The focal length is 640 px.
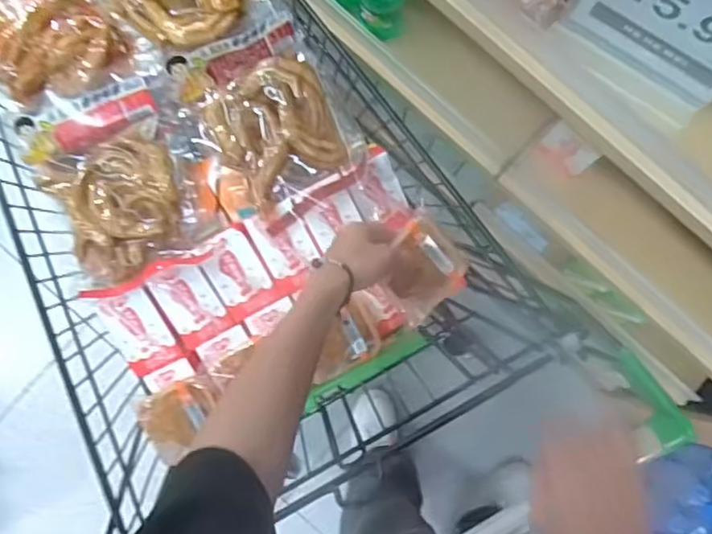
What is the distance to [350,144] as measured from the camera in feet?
2.563

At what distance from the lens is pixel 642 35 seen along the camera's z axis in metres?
0.519

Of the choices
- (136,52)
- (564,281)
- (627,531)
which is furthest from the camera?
(564,281)

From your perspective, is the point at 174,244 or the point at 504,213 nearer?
the point at 174,244

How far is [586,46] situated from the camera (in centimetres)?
55.0

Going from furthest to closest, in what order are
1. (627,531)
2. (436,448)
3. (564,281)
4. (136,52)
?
(436,448) → (564,281) → (136,52) → (627,531)

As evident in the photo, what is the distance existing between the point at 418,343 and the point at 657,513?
701 mm

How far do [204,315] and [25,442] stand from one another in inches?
35.74

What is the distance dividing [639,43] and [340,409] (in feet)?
3.094

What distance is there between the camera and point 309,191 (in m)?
0.757

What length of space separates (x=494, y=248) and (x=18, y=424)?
3.621ft

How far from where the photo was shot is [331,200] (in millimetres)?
773

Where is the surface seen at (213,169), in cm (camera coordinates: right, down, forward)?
(-17.9, -12.3, 80.0)

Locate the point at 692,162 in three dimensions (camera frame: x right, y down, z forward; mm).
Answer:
(297, -92, 560)

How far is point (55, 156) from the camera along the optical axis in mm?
733

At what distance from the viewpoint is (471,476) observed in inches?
55.10

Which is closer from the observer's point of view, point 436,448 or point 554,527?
point 554,527

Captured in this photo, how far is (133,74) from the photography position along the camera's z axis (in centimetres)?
73.7

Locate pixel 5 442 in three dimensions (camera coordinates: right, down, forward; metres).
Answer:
(-0.771, 0.387, 1.398)

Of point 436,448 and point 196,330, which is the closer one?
point 196,330

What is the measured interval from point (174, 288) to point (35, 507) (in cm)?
101.2

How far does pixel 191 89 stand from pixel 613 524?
24.60 inches

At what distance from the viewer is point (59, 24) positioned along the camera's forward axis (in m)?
0.729
